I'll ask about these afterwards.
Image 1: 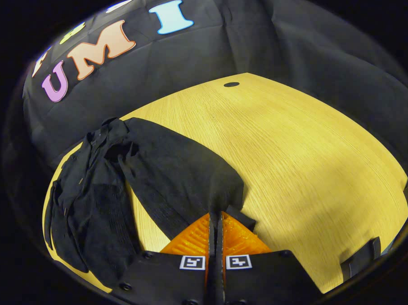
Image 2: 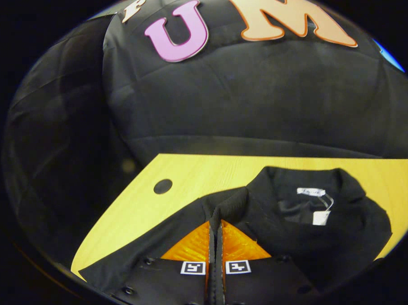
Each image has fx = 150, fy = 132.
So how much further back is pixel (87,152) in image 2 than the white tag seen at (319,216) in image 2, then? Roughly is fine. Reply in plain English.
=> Relative to the camera, pixel (87,152) in image 2 is deeper than the white tag seen at (319,216) in image 2 by 46 centimeters.
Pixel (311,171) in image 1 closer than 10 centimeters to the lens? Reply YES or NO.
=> NO
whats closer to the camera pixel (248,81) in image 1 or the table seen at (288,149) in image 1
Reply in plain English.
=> The nearer to the camera, of pixel (248,81) in image 1 and the table seen at (288,149) in image 1, is the table seen at (288,149) in image 1.
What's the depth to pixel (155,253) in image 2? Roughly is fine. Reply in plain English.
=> The estimated depth of pixel (155,253) in image 2 from the camera is 17 centimeters.
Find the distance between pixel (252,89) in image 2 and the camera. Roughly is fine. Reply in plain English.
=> From the lens, pixel (252,89) in image 2 is about 38 centimeters away.
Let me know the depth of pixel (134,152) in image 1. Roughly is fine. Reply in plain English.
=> Pixel (134,152) in image 1 sits 26 centimeters from the camera.
